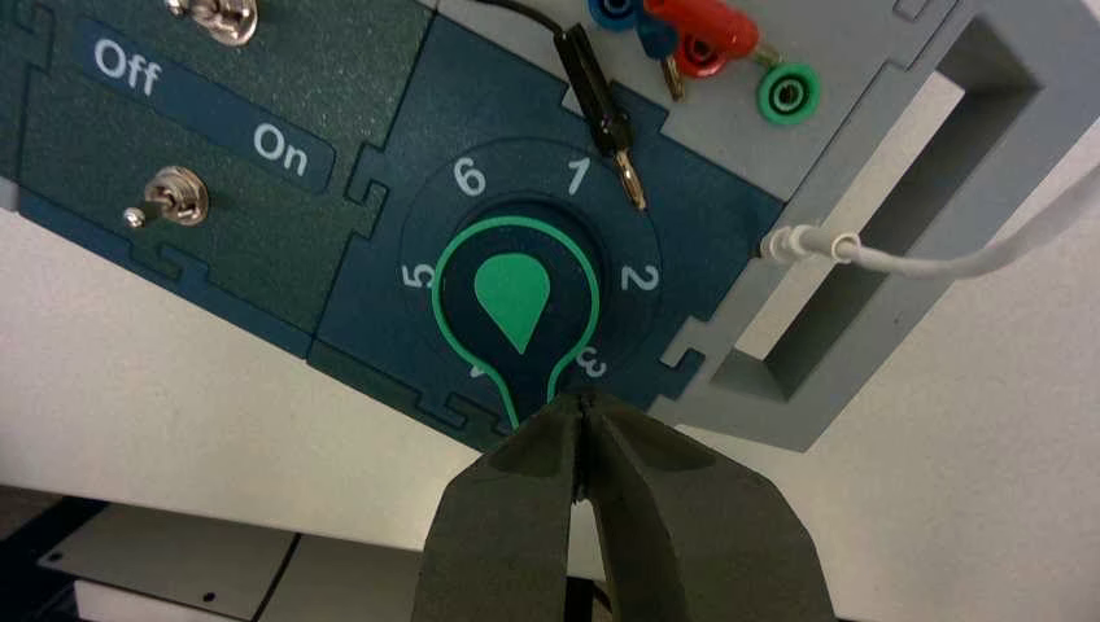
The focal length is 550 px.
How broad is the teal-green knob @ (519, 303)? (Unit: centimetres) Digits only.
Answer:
4.2
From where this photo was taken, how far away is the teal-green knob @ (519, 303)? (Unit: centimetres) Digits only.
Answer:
13.5
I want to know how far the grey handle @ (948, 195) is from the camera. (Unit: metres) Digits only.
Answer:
0.134
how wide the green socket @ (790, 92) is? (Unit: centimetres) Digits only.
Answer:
1.4
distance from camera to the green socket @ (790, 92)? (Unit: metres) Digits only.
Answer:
0.131
